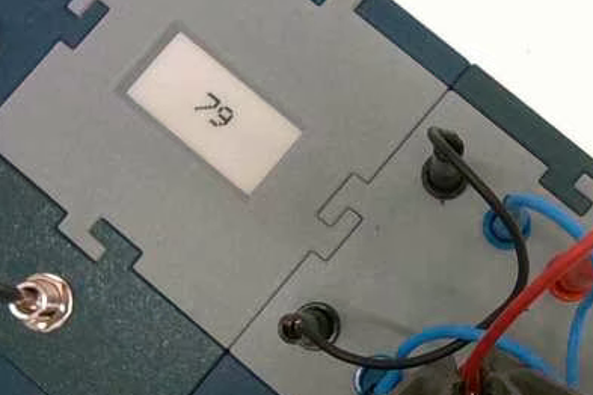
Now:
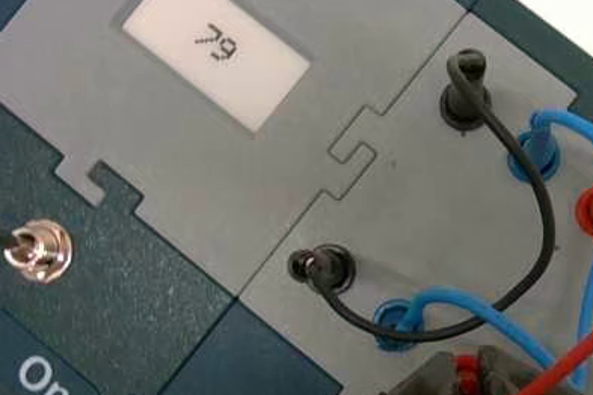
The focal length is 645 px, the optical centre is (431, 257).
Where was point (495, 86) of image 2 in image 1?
[473, 159]
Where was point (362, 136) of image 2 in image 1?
[349, 201]
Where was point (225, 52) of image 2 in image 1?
[222, 119]
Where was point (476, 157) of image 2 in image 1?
[453, 225]
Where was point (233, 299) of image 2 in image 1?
[224, 351]
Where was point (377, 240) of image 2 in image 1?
[362, 299]
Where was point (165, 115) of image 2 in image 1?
[164, 177]
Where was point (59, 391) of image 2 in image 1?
out of view
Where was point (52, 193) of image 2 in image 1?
[55, 248]
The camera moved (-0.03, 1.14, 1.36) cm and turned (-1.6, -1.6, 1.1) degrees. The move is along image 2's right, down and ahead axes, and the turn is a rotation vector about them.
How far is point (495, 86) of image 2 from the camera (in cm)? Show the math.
In image 1: (473, 159)
Lens distortion: small
Without the rotation = (473, 159) rotated by (1.6, 1.6, -1.1) degrees = (489, 139)
Disparity in y = 139 - 86 = 53 px
Pixels from centre = 139 - 257 = -118 px
Depth = (focal length · move down - pixels from centre · move ahead) / disparity = (645 · 1.14 - (-118) · 1.36) / 53 = (735.3 - (-160.48)) / 53 = 895.78 / 53 = 16.9 cm
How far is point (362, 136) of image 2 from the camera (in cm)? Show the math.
In image 1: (349, 201)
Lens distortion: small
Without the rotation = (349, 201) rotated by (1.6, 1.6, -1.1) degrees = (366, 184)
Disparity in y = 184 - 136 = 48 px
Pixels from centre = 184 - 257 = -73 px
Depth = (focal length · move down - pixels from centre · move ahead) / disparity = (645 · 1.14 - (-73) · 1.36) / 48 = (735.3 - (-99.28)) / 48 = 834.58 / 48 = 17.4 cm
